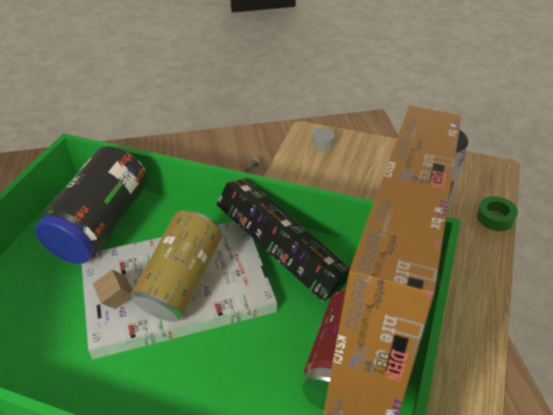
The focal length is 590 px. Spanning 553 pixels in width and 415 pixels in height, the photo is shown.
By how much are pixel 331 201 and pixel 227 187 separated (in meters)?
0.141

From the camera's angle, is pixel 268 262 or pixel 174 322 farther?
pixel 268 262

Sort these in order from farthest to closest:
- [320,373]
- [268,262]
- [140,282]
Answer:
1. [268,262]
2. [140,282]
3. [320,373]

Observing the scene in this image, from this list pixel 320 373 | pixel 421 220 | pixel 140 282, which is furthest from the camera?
pixel 140 282

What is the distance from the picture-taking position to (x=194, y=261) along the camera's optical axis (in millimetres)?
687

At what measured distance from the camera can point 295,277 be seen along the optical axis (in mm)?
777

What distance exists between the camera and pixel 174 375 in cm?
67.4

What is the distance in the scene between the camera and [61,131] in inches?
103.80

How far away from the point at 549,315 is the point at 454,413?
4.580ft

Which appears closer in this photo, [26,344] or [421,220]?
[421,220]

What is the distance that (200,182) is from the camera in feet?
2.811

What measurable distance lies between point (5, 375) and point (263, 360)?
0.298m

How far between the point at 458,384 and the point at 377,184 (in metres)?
0.350

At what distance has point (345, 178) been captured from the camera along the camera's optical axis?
929 mm

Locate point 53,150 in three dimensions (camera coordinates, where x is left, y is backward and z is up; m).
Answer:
(0.333, -0.875, 0.084)

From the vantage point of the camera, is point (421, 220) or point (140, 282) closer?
point (421, 220)

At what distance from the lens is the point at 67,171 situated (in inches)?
36.24

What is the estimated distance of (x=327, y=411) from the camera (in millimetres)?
481

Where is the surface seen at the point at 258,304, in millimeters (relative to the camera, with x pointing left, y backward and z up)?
(22, -722, -120)

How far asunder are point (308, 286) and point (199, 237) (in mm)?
150

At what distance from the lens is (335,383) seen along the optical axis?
0.461 metres

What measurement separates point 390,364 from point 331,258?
31.2 cm

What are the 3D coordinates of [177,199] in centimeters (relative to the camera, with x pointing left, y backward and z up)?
(15.1, -89.5, 1.3)
